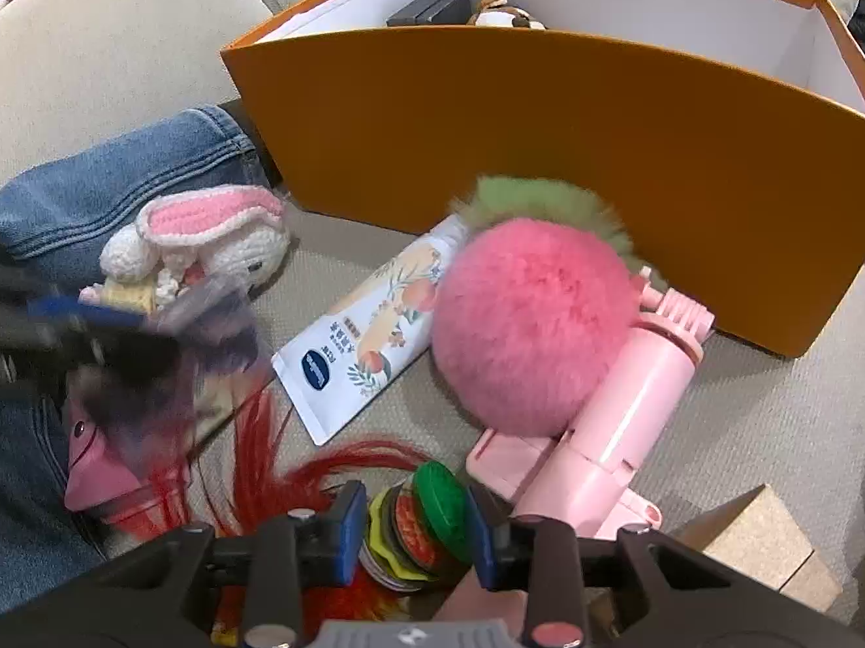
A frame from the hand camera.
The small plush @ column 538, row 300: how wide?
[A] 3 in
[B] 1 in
A
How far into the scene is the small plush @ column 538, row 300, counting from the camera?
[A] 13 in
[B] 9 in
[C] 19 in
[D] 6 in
D
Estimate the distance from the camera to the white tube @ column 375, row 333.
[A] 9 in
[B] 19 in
A
